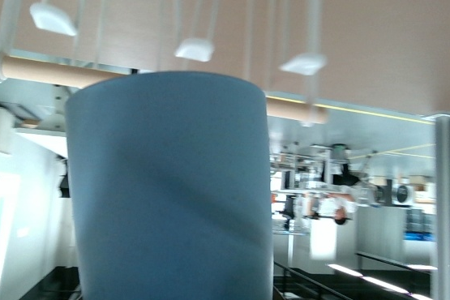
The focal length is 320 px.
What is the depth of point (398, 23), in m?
0.405
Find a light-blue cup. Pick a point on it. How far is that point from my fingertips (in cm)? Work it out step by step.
Where the fingertips would meet: at (187, 278), depth ≈ 16.4 cm
Light-blue cup: at (169, 163), depth ≈ 8.9 cm
Ahead = object depth - fingertip depth = 8.9 - 16.4 = -7.5 cm
Right of the fingertips ≈ 0.0 cm
Down from the fingertips ≈ -6.1 cm
Straight-line distance = √(ahead² + right² + down²) = √((-7.5)² + 0.0² + (-6.1)²) = 9.7 cm
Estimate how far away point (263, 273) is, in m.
0.105
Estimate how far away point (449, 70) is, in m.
0.526
